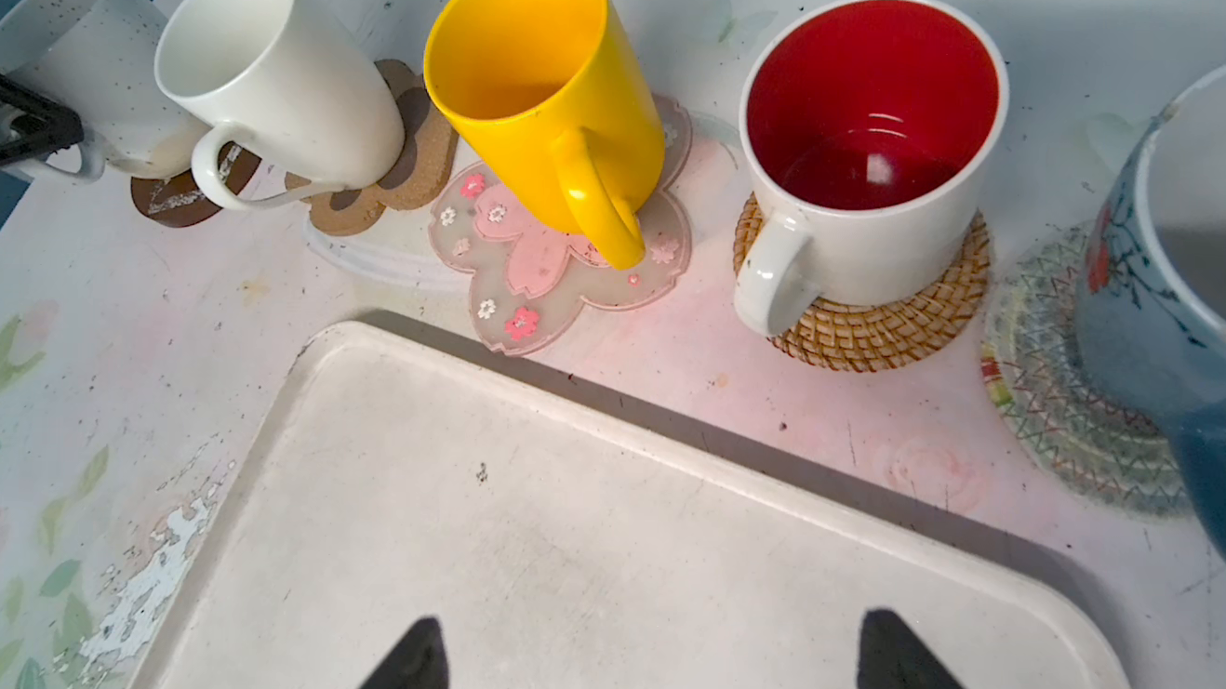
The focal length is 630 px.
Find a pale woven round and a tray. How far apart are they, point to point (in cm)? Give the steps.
Pale woven round: at (843, 337), depth ≈ 27.0 cm
Tray: at (644, 589), depth ≈ 25.8 cm
Difference across the image ≈ 12.8 cm
Depth difference = 27.0 - 25.8 = 1.2 cm
Total distance = sqrt(difference across the image^2 + depth difference^2) = sqrt(12.8^2 + 1.2^2) = 12.9 cm
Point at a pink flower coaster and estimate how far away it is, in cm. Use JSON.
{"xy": [539, 271], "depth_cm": 33.1}
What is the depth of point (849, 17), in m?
0.233
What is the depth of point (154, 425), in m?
0.376
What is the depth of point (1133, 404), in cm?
20.7
